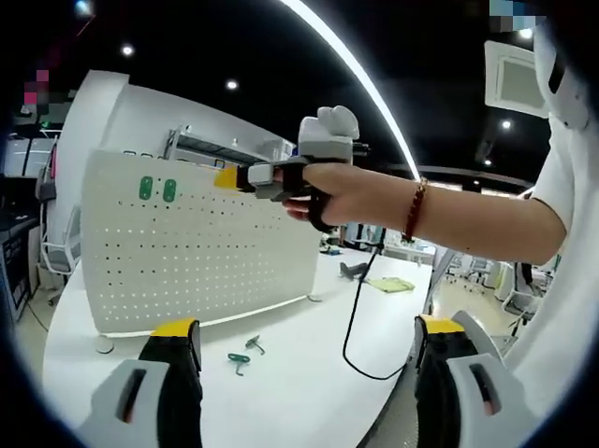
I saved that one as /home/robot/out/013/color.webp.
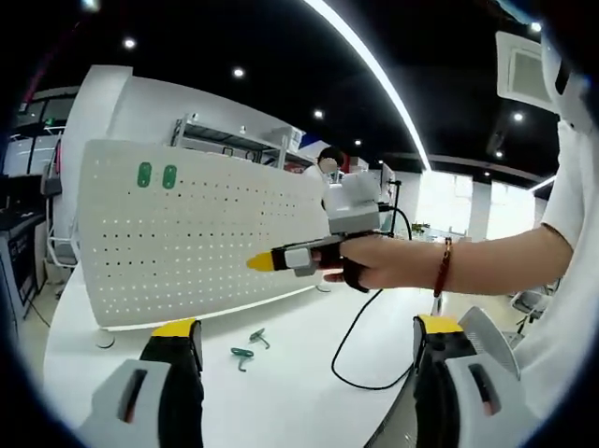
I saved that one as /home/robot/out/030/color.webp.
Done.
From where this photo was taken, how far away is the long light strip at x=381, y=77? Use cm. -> 155.9 centimeters
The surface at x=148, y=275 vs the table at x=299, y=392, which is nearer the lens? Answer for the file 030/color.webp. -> The table at x=299, y=392
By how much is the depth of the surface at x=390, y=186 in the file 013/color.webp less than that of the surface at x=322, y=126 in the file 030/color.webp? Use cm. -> 393.1 centimeters
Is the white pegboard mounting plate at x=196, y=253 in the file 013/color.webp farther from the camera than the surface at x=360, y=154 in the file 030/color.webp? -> No
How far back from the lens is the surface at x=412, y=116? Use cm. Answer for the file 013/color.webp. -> 268.9 centimeters
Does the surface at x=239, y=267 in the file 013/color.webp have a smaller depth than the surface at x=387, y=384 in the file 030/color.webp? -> No
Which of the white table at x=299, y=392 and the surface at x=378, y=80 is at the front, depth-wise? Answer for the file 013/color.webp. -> The white table at x=299, y=392
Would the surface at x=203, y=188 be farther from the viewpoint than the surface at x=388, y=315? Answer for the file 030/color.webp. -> No
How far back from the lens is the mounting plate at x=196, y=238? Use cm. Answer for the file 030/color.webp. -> 36.2 centimeters
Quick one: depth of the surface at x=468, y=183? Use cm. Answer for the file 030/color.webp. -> 412.5 centimeters
